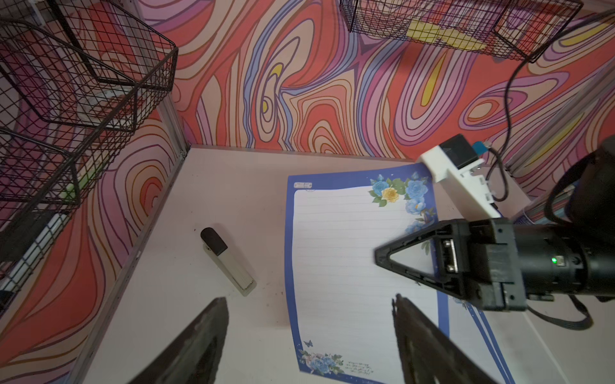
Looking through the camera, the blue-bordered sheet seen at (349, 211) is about 23.0 cm away.
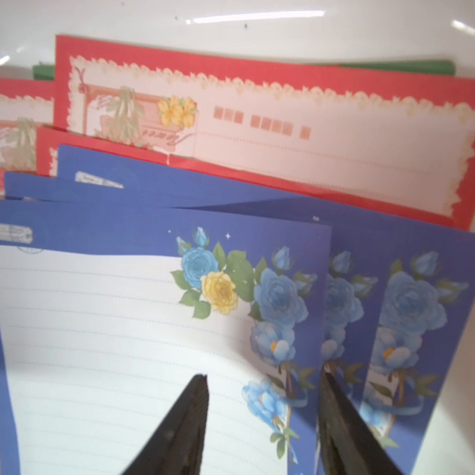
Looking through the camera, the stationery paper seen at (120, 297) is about 11.7 cm away.
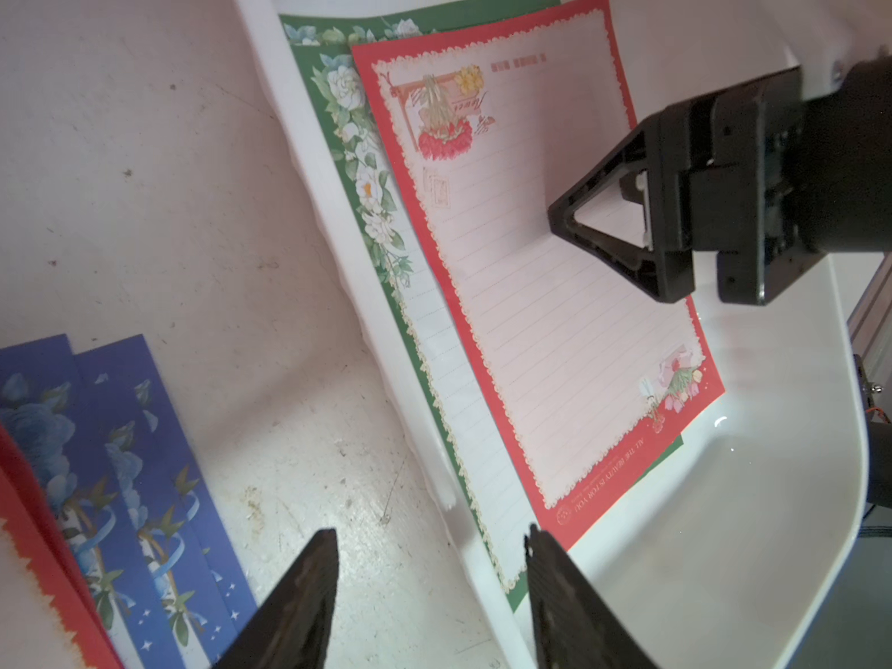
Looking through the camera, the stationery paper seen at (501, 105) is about 19.7 cm away.
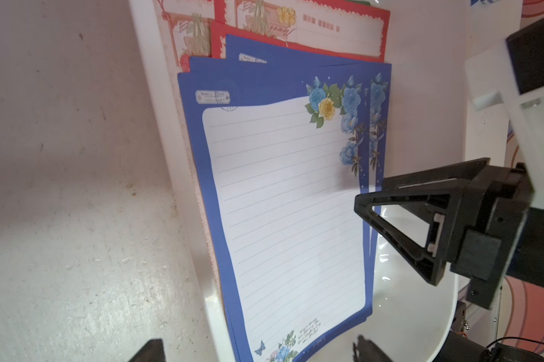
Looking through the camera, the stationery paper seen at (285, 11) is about 18.9 cm away.
